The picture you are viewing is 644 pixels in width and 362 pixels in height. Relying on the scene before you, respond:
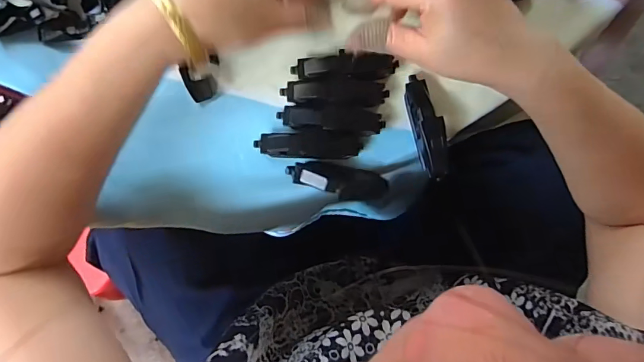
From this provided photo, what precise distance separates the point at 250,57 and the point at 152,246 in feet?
0.666

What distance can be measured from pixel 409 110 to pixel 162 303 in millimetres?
302

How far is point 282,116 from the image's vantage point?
1.050ft

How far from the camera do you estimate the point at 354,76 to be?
320 mm

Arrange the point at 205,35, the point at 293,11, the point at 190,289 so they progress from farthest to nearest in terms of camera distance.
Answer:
the point at 190,289 > the point at 293,11 > the point at 205,35

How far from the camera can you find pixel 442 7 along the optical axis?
24.1 cm

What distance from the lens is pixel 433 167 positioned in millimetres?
309

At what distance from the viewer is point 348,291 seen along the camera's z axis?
44.5cm

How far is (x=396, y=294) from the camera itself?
1.455ft

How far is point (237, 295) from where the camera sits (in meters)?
0.435

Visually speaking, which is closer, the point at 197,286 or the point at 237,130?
the point at 237,130

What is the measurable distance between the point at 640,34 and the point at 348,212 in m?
1.180

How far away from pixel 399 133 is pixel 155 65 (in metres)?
0.182

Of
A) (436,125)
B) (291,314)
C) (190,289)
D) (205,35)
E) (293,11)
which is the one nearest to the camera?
(205,35)

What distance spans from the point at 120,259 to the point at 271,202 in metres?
0.180

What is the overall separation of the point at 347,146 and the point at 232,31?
125 mm

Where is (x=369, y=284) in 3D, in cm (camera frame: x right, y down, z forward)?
(5.4, 11.7, 46.4)

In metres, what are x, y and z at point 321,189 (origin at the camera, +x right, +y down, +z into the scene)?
(0.000, 0.006, 0.304)

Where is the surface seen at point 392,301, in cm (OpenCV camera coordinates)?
(7.5, 12.7, 43.4)

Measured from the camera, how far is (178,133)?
32.3 centimetres

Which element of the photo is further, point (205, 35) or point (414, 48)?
point (414, 48)

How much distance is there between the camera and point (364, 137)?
317mm

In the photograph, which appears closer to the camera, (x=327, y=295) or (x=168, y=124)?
(x=168, y=124)
